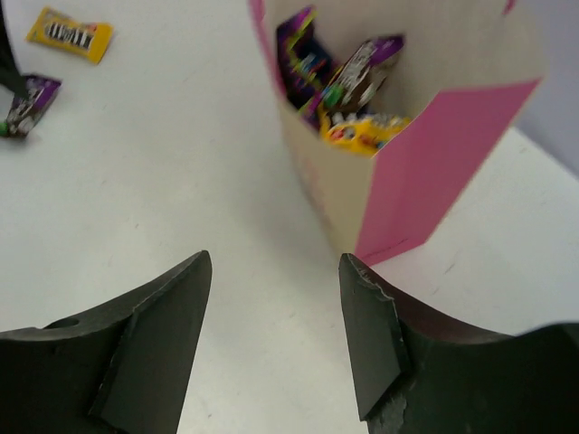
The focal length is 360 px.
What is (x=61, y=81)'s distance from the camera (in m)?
0.509

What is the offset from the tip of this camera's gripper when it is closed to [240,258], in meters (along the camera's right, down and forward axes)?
(-0.053, 0.026, 0.276)

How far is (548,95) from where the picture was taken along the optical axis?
45.3cm

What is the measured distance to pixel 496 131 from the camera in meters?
0.240

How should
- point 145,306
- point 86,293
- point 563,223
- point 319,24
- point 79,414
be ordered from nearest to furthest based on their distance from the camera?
1. point 79,414
2. point 145,306
3. point 319,24
4. point 86,293
5. point 563,223

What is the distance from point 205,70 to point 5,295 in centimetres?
39.7

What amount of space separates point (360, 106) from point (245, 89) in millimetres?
240

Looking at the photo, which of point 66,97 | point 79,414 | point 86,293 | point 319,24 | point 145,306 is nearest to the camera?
point 79,414

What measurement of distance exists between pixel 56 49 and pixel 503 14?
0.617 meters

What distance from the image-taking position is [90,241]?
43.2 centimetres

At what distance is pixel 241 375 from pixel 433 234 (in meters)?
0.281

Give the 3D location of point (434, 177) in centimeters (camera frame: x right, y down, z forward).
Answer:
(10.9, -3.4, 26.5)

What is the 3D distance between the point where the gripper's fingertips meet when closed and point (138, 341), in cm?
7.6

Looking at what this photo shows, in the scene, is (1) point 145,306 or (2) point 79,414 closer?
(2) point 79,414

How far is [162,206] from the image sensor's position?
450mm

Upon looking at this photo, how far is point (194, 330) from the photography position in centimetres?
12.6

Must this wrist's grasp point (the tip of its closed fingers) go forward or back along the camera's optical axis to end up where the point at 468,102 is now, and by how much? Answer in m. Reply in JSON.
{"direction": "forward", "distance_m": 0.042}

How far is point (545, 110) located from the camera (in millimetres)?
465

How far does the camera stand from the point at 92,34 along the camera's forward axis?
1.739ft

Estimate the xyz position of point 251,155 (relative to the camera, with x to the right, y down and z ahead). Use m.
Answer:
(-0.051, -0.091, 0.480)

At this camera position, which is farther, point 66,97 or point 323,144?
point 66,97

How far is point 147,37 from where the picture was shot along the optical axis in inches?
22.06

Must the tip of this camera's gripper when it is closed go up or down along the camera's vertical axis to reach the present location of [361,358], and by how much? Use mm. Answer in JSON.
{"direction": "down", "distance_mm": 26}

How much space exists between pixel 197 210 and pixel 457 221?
0.329 metres

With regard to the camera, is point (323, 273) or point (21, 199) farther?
point (21, 199)

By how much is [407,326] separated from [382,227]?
0.792 ft

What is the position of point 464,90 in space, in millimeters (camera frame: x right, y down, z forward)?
(89, -67, 179)
